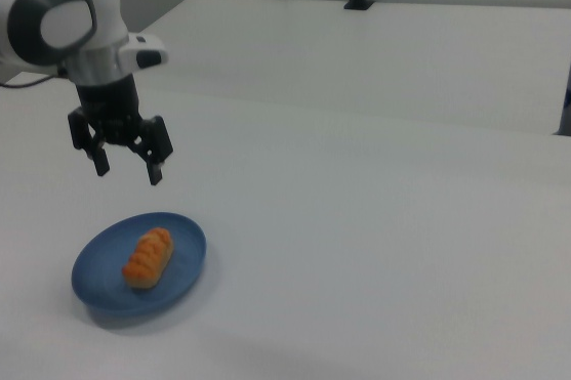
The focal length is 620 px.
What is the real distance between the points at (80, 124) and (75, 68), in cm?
12.2
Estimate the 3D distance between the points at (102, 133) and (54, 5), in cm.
23.1
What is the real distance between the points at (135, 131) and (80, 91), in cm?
9.0
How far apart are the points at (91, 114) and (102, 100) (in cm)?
2.8
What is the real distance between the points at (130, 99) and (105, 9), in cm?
12.9
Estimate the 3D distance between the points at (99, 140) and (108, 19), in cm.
19.0
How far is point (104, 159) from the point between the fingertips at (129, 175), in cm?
4.8
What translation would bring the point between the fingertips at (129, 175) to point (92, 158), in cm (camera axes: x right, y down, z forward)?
-5.2, -2.6, -0.5
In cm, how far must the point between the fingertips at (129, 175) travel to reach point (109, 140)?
6.7
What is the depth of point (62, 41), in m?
0.688
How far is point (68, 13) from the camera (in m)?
0.687
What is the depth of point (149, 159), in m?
0.854
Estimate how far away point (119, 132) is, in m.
0.840
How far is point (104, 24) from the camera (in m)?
0.758
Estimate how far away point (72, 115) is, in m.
0.870
